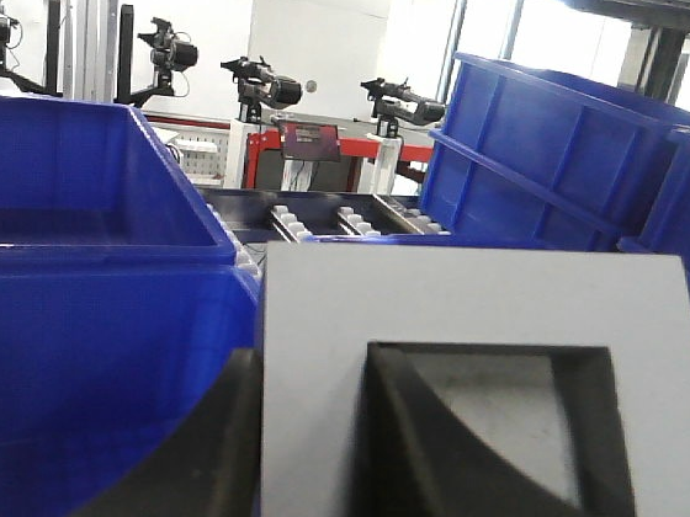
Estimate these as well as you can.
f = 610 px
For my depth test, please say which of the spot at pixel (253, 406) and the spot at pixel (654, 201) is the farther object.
The spot at pixel (654, 201)

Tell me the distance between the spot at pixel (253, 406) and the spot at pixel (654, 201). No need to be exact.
Around 81 centimeters

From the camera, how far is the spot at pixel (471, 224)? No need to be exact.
Around 100 centimeters

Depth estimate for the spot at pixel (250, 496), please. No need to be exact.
Around 10 centimeters

